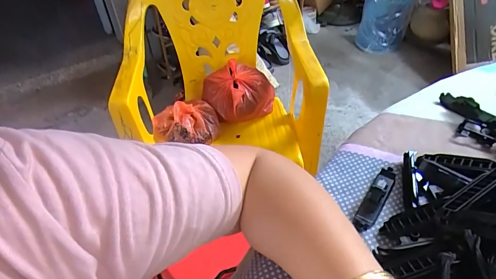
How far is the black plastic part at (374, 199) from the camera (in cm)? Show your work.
Endpoints: (392, 168), (358, 231)
True size ≈ 7.1 cm
Size in the image = √((392 - 358)² + (231 - 168)²) = 72 px
Focal length ≈ 340 px
Depth = focal length × true size / size in the image = 340 × 7.1 / 72 = 33.5 cm
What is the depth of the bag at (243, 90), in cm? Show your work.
Endpoints: (202, 90), (274, 90)
True size ≈ 23.0 cm
Size in the image = 274 - 202 = 72 px
Depth = focal length × true size / size in the image = 340 × 23.0 / 72 = 108.6 cm
